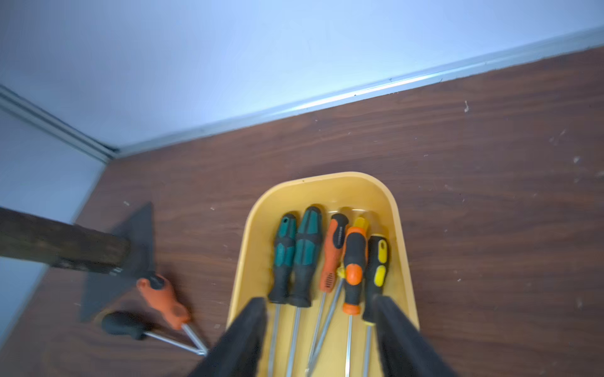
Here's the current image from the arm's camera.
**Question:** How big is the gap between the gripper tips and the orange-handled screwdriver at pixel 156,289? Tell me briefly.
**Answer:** Roughly 30.7 cm.

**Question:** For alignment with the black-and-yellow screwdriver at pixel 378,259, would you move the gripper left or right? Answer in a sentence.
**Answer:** I'd say right.

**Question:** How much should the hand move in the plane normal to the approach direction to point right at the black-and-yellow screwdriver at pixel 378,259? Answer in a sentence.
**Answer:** It's 6.3 cm to the right and 7.2 cm down.

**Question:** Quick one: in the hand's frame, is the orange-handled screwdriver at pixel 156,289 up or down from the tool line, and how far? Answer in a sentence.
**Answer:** In gripper coordinates, the vertical correction needed to align with the orange-handled screwdriver at pixel 156,289 is 15.8 cm down.

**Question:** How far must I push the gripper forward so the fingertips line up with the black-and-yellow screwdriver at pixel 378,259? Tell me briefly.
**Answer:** Approx. 10.6 cm.

